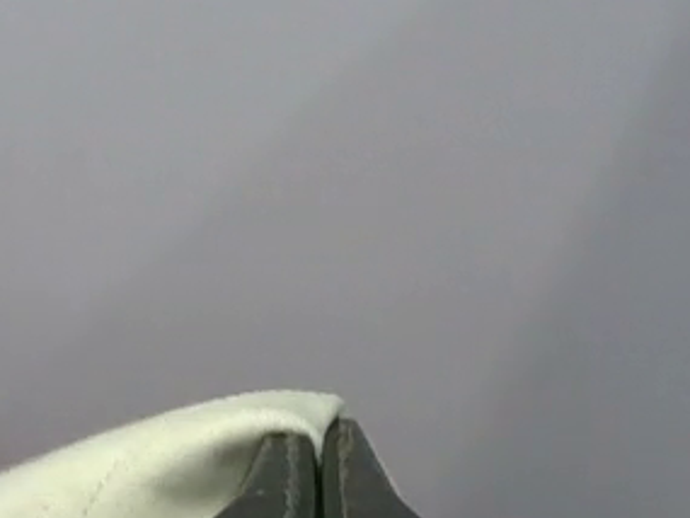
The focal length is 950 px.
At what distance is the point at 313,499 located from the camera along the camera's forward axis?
0.347ft

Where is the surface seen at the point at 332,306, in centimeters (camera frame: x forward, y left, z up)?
(82.9, 1.1, -4.2)

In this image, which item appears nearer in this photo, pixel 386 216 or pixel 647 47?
pixel 647 47

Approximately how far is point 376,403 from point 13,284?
1.153 ft

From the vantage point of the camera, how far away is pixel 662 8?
70.1cm

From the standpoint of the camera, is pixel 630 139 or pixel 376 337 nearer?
pixel 630 139

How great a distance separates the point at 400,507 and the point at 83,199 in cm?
76.6

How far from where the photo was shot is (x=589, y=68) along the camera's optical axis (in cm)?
72.4

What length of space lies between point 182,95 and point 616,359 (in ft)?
1.39

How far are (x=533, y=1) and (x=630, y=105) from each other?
0.11 meters

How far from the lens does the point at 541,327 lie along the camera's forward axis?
80.6 centimetres

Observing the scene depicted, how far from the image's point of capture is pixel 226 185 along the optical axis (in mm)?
803

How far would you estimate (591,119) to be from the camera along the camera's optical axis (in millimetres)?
738

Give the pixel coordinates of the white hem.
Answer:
(102, 497)

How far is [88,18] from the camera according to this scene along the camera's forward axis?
30.28 inches

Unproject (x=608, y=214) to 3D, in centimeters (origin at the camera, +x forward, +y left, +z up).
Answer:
(76.2, -21.0, 3.5)

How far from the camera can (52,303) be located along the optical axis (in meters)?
0.87
